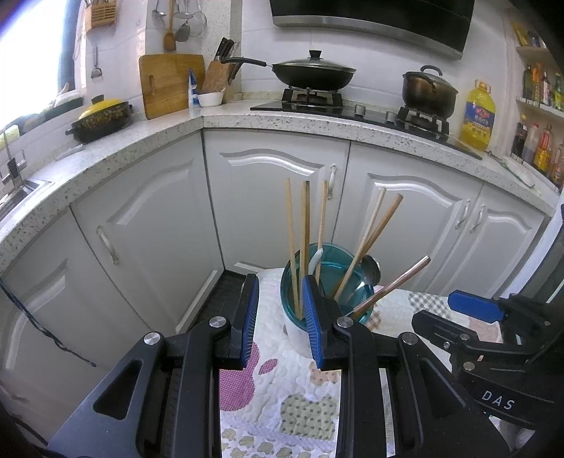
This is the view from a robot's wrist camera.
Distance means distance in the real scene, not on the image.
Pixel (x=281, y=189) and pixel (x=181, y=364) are sixty-three centimetres apart.
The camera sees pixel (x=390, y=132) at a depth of forty-five centimetres.
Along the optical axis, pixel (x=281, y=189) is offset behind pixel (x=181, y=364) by sixty centimetres.
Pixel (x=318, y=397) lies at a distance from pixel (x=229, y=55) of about one hundred sixteen centimetres.
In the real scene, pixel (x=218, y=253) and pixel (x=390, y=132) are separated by eighty centimetres, point to point.
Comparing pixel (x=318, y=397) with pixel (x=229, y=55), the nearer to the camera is pixel (x=318, y=397).
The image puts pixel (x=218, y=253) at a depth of ninety-two centimetres.
